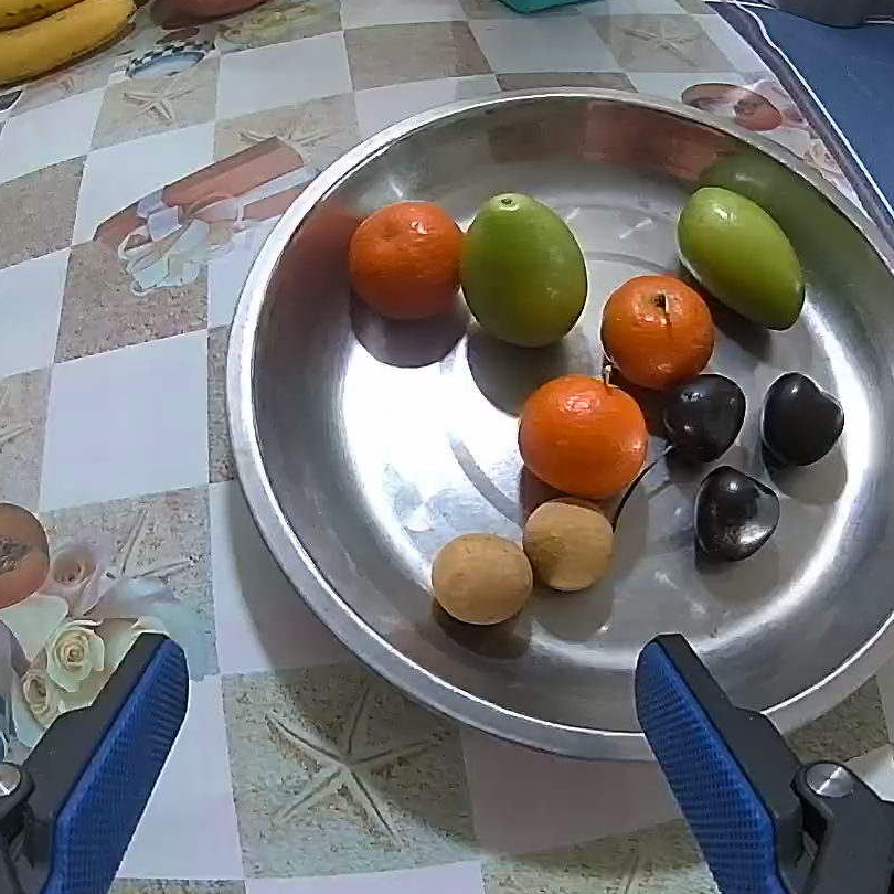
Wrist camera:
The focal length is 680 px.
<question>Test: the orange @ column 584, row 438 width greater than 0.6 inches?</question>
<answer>yes</answer>
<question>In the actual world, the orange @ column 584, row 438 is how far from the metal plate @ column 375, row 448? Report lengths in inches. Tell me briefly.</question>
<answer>Just about 2.6 inches.</answer>
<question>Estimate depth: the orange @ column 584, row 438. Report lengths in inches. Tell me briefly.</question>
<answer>Somewhere near 6.7 inches.</answer>
